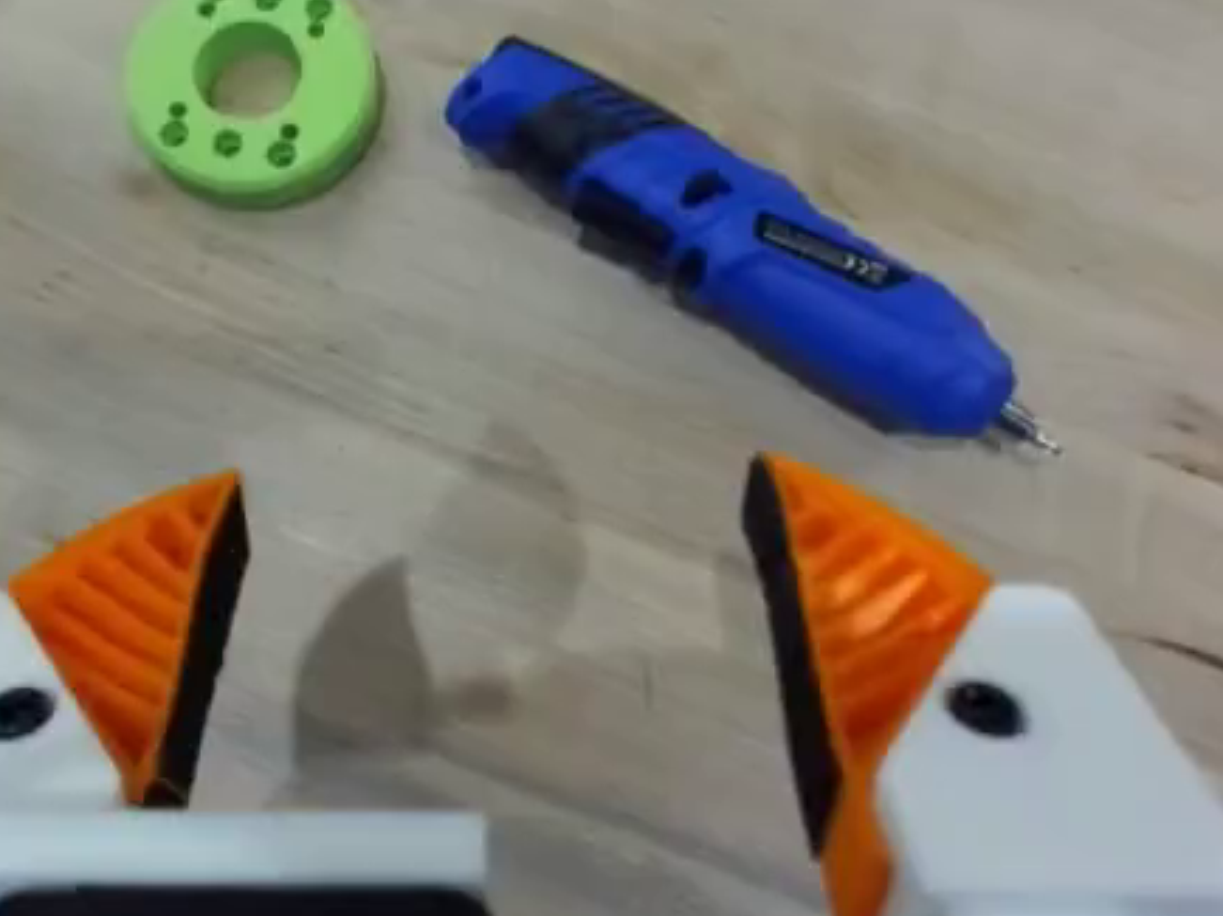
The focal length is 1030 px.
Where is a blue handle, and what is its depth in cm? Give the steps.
Pixel: (688, 212)
Endpoints: (471, 74), (999, 410)
Size in pixels = sqrt((999 - 471)**2 + (410 - 74)**2) = 626 px
True size ~ 20.1 cm
Depth = focal length * true size / size in pixels = 1030 * 20.1 / 626 = 33.1 cm
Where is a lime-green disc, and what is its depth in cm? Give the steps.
Pixel: (255, 9)
Endpoints: (128, 85), (381, 85)
Size in pixels = 381 - 128 = 253 px
True size ~ 8.9 cm
Depth = focal length * true size / size in pixels = 1030 * 8.9 / 253 = 36.2 cm
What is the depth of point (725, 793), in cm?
33.3
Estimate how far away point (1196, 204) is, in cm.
37.4
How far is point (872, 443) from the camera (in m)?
0.355
